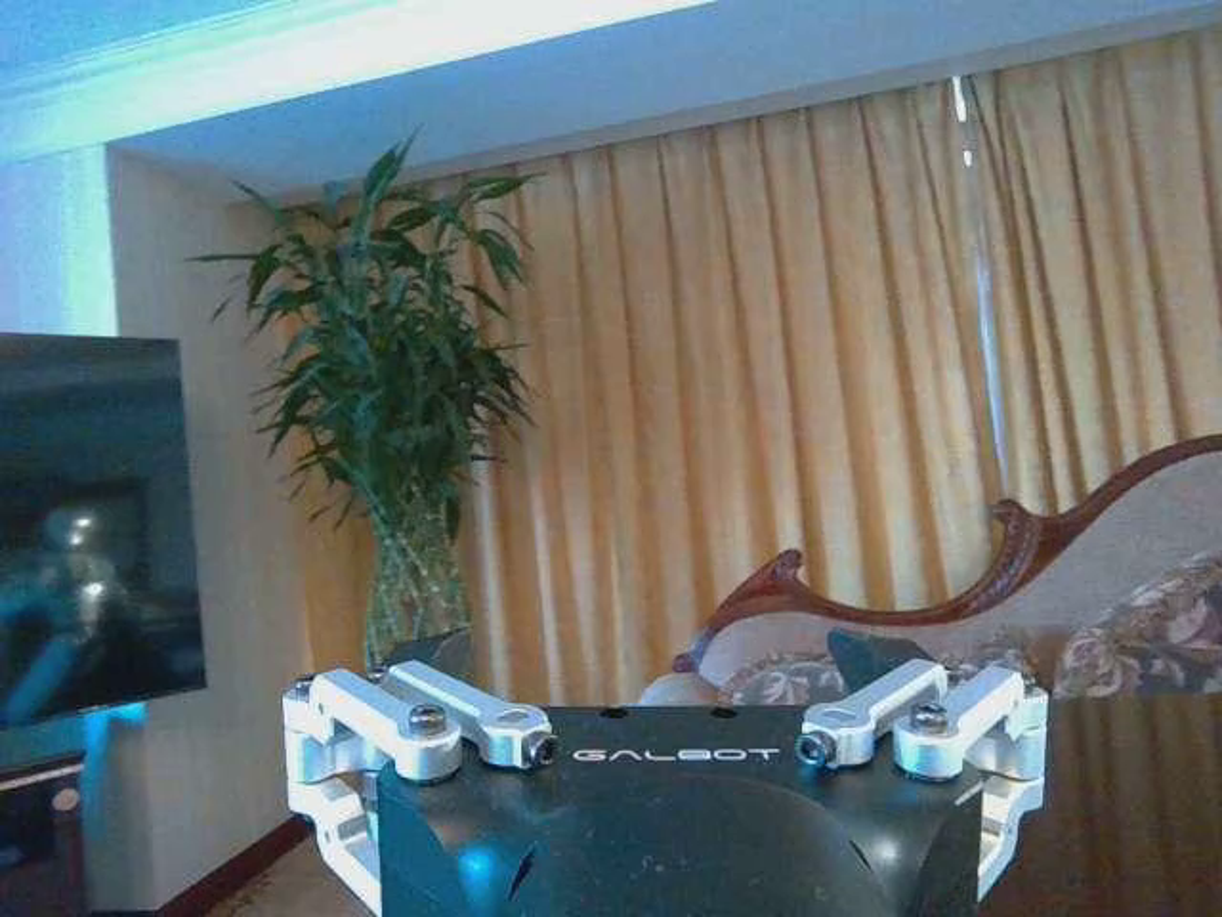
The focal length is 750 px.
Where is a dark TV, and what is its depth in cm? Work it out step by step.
Pixel: (100, 593)
Endpoints: (103, 339), (103, 705)
Apparent span = 705 − 339 = 366 px
Physical span ≈ 92.8 cm
Depth = focal length × physical span ÷ apparent span = 750 × 92.8 ÷ 366 = 190.2 cm
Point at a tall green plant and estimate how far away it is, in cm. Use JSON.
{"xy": [392, 390], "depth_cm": 196.6}
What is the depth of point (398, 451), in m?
1.98
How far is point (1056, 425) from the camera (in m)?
2.37
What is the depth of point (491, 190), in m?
2.14
